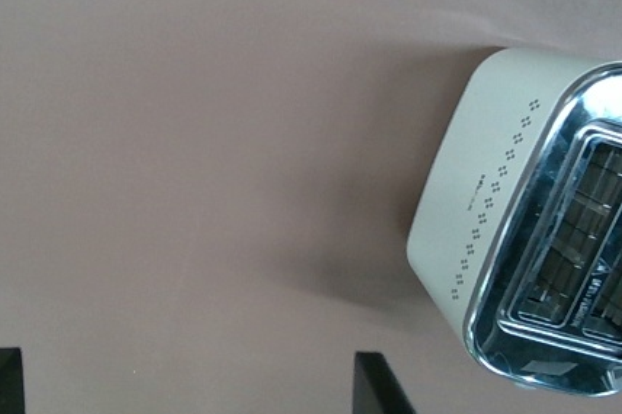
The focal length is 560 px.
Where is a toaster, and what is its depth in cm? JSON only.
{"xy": [551, 236], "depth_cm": 39.6}
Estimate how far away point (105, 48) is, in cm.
54.0
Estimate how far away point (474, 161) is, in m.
0.46
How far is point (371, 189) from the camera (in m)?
0.57
